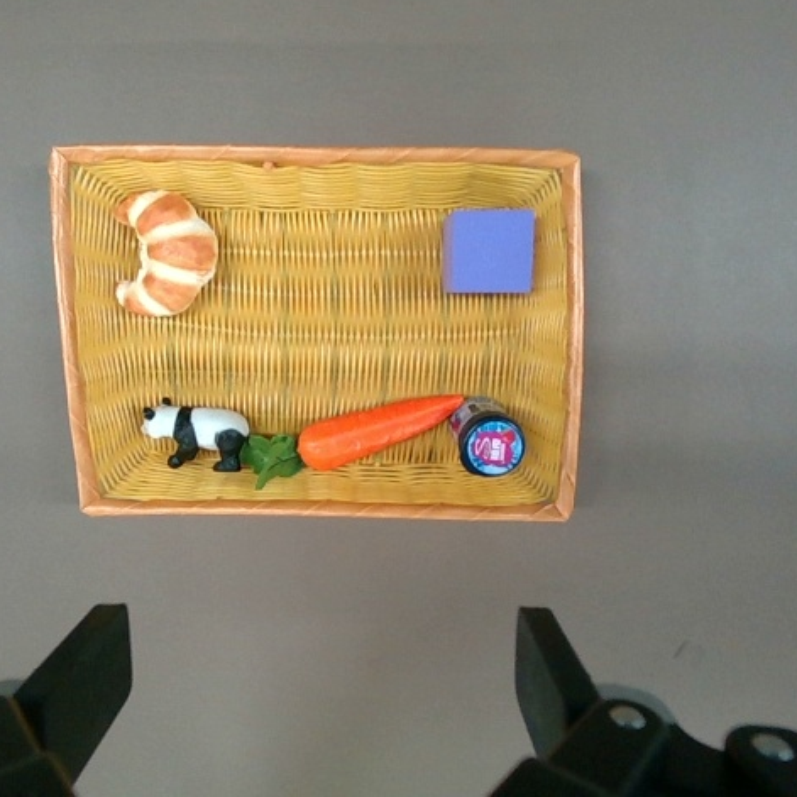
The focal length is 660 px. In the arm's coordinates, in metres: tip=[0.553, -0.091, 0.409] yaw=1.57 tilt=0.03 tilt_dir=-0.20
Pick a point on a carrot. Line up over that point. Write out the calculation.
Carrot: at (330, 442)
Going straight down, the gripper lands at: (354, 419)
Gap right in the picture ~ -0.020 m
Gap up in the picture ~ -0.017 m
Picture right, in the arm's axes = (cos(yaw), sin(yaw)) = (cos(1.57), sin(1.57)) = (0.001, 1.000)
Picture up, in the arm's axes = (-sin(yaw), cos(yaw)) = (-1.000, 0.001)
Move = gap right * picture right + gap up * picture up = -0.020 * (0.001, 1.000) + (-0.017) * (-1.000, 0.001) = (0.017, -0.020) m
Target = tip + move = (0.553, -0.091) + (0.017, -0.020) = (0.570, -0.111) m
Length of the move = sqrt(0.017**2 + (-0.020)**2) = 0.026 m
Lined up before the move (within 0.02 m)? 0.026 >= 0.02, so no
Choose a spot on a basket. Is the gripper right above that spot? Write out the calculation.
Basket: at (322, 315)
Going straight down, the gripper lands at: (354, 419)
Gap right in the picture ~ -0.026 m
Gap up in the picture ~ 0.088 m
Picture right, in the arm's axes = (cos(yaw), sin(yaw)) = (cos(1.57), sin(1.57)) = (0.001, 1.000)
Picture up, in the arm's axes = (-sin(yaw), cos(yaw)) = (-1.000, 0.001)
Move = gap right * picture right + gap up * picture up = -0.026 * (0.001, 1.000) + 0.088 * (-1.000, 0.001) = (-0.088, -0.026) m
Target = tip + move = (0.553, -0.091) + (-0.088, -0.026) = (0.465, -0.117) m
Length of the move = sqrt((-0.088)**2 + (-0.026)**2) = 0.092 m
Lined up (within 0.02 m)? 0.092 >= 0.02, so no
